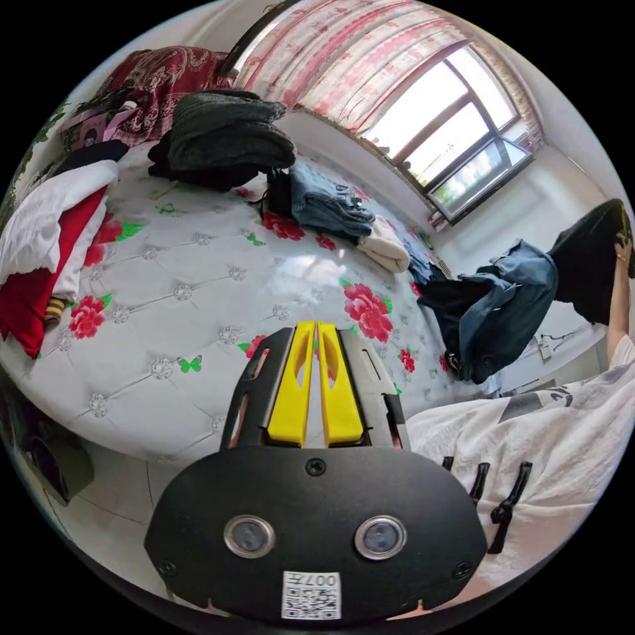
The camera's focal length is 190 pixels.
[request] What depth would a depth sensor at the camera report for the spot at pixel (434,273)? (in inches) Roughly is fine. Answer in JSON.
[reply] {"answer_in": 49}
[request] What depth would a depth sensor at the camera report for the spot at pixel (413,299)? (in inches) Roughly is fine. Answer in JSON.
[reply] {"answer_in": 35}
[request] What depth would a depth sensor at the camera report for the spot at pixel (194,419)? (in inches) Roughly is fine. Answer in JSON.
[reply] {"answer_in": 9}
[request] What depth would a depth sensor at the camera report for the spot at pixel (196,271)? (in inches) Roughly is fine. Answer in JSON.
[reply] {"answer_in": 13}
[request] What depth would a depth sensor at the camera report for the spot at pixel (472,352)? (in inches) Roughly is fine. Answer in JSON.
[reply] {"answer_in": 31}
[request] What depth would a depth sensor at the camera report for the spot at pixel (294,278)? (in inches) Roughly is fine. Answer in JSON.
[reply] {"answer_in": 19}
